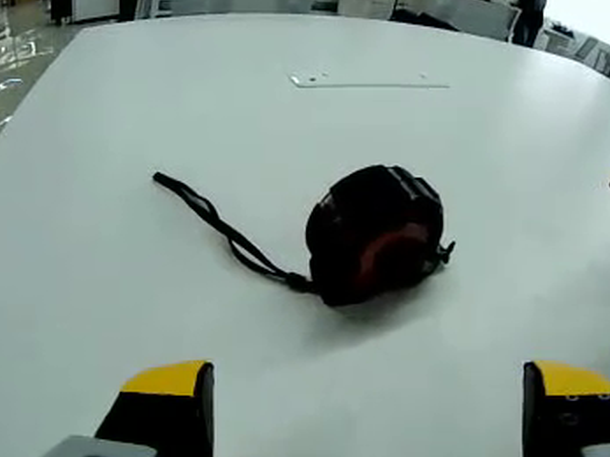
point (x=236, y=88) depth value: 19.5 in
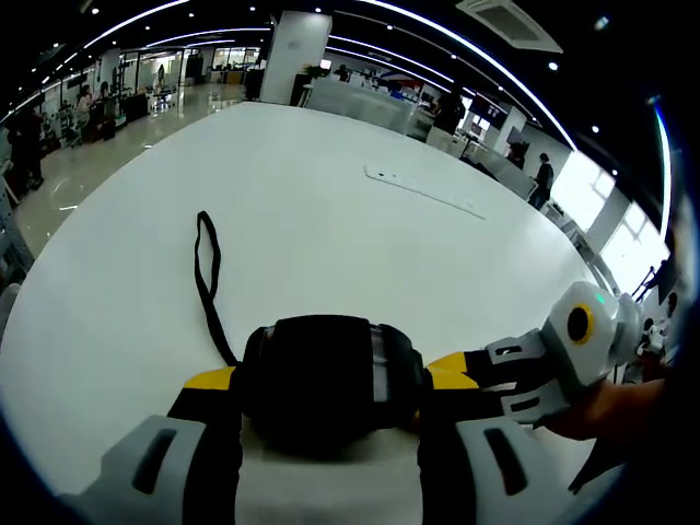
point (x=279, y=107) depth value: 27.3 in
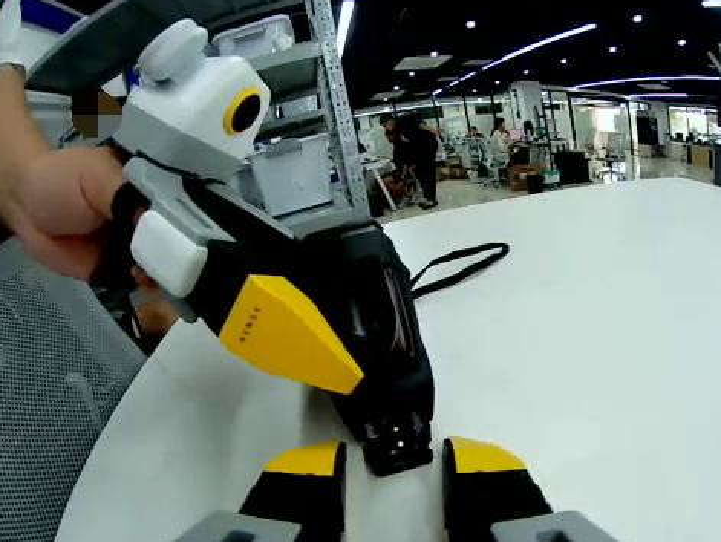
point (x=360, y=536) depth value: 3.4 in
